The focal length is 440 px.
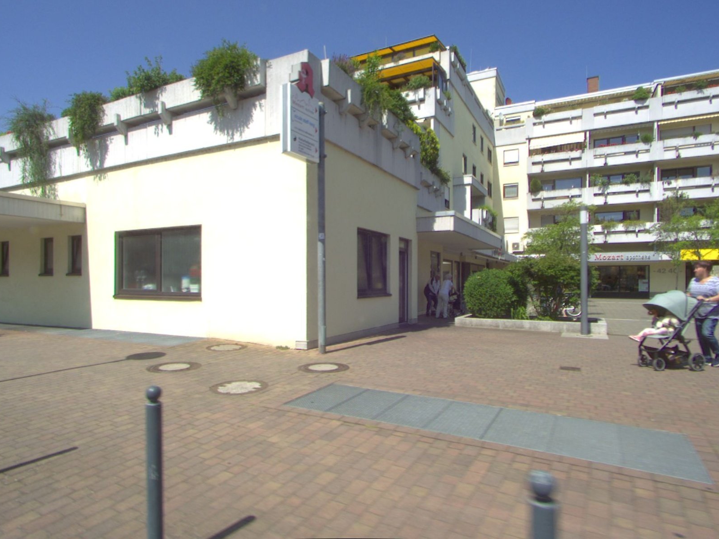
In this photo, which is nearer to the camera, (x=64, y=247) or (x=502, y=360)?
(x=502, y=360)

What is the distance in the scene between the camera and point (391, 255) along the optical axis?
11.6 meters

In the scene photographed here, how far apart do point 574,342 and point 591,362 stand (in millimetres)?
2737

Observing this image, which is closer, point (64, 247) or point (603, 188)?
point (64, 247)

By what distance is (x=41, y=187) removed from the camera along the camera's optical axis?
11.7m

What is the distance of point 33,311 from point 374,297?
9.74m

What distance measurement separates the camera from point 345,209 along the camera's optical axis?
939 centimetres

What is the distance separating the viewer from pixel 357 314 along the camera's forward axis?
9854 mm

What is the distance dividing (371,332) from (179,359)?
15.2 ft

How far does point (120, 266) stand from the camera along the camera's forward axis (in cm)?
1069

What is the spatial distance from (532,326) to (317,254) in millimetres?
6662

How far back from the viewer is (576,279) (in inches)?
457

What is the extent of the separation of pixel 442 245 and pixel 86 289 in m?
12.8

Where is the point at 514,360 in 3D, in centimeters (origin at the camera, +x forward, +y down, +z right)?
(732, 143, 256)

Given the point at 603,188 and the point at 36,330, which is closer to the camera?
the point at 36,330

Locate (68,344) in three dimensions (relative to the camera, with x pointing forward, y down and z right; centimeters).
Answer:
(849, 141, -572)

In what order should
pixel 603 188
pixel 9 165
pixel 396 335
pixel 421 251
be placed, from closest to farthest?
pixel 396 335 < pixel 9 165 < pixel 421 251 < pixel 603 188

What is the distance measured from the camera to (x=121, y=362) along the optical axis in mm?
6916

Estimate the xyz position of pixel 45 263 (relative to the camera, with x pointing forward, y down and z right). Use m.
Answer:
(12.12, -0.15, -8.79)

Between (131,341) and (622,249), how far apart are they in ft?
113

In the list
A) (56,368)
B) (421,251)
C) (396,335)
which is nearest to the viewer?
(56,368)

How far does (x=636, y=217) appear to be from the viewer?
3149cm

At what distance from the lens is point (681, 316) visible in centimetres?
644
